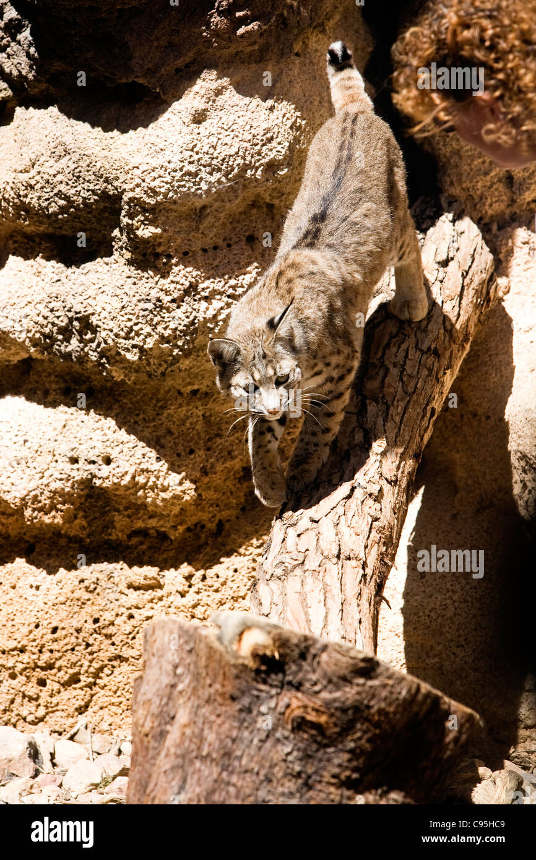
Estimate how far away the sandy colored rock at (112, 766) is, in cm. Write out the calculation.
Edge pixels: (95, 761), (129, 761)
Real span: about 19.7 cm
Span in pixels = 129 - 95 = 34 px
Focal length: about 770 px
Depth = focal length * real span / span in pixels = 770 * 19.7 / 34 = 446.1 cm
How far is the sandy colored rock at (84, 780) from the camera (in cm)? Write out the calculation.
Edge pixels: (63, 778), (102, 778)
Real span: about 21.5 cm
Span in pixels = 102 - 63 = 39 px
Depth = focal length * real span / span in pixels = 770 * 21.5 / 39 = 424.5 cm
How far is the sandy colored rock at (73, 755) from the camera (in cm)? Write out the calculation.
Edge pixels: (54, 755), (89, 755)
Real span: about 20.9 cm
Span in pixels = 89 - 54 = 35 px
Depth = focal length * real span / span in pixels = 770 * 20.9 / 35 = 459.8 cm
